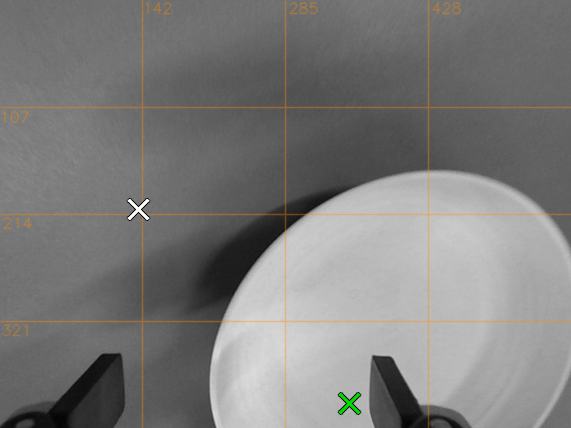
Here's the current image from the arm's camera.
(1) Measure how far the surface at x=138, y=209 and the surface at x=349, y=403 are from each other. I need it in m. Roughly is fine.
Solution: About 0.16 metres.
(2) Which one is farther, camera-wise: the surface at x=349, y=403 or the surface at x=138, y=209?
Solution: The surface at x=349, y=403.
